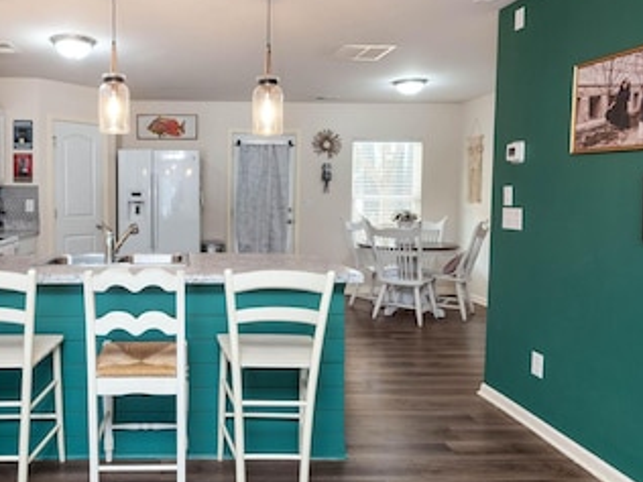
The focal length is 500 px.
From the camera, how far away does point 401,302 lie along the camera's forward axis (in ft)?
18.6

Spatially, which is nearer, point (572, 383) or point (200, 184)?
point (572, 383)

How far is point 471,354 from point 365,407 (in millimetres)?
1537

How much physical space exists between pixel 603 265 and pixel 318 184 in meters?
4.02

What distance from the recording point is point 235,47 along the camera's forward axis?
12.1 ft

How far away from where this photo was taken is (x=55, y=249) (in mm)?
4419

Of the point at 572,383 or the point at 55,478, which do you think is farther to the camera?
the point at 572,383

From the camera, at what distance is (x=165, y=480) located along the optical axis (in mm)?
2181

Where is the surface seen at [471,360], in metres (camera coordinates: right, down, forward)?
(1.04, 0.89, 4.32)

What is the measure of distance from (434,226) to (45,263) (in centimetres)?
476

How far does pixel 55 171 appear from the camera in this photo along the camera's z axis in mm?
4354

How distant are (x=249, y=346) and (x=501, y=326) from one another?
1846mm

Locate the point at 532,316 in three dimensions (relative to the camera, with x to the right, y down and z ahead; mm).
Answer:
(1072, 396, 3185)

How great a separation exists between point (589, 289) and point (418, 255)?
8.13 ft

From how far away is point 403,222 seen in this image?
6.35 metres

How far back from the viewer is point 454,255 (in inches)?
250

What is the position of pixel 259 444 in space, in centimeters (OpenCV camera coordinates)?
(-33, 98, 249)

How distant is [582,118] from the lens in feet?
9.16

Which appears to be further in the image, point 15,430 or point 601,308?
point 601,308

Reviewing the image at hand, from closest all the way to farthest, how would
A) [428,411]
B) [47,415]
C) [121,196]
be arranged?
[47,415] → [428,411] → [121,196]

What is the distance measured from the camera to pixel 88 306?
1.74 m

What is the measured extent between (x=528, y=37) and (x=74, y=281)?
2.77 m

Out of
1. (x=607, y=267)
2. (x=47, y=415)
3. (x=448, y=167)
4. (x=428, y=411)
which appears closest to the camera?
(x=47, y=415)
